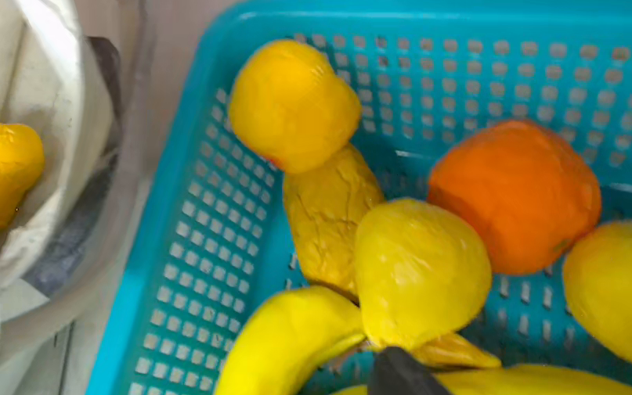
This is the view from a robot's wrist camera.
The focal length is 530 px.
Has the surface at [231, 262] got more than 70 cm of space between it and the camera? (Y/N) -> N
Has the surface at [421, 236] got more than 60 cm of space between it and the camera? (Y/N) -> N
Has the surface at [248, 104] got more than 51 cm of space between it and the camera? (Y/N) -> N
